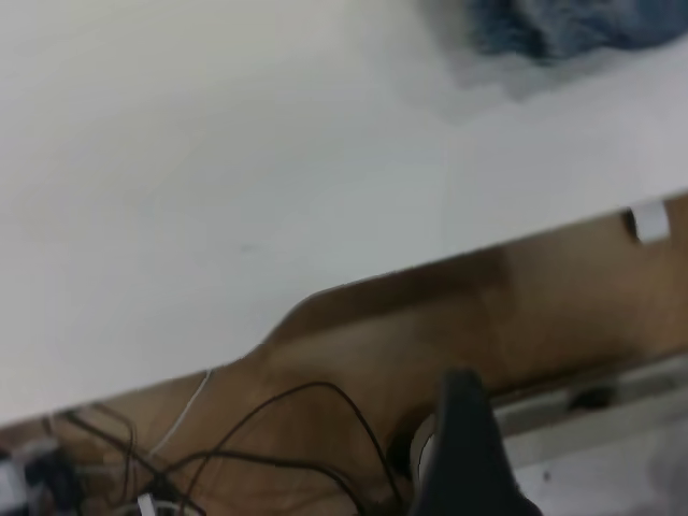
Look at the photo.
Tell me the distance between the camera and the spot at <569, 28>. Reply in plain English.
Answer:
The spot at <569, 28> sits 38.3 centimeters from the camera.
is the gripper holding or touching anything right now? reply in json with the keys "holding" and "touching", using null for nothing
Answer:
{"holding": null, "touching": null}
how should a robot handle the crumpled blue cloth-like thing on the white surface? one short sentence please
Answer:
pinch a raised fold gently and lift it straight up.
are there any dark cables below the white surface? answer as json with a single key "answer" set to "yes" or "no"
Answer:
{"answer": "yes"}
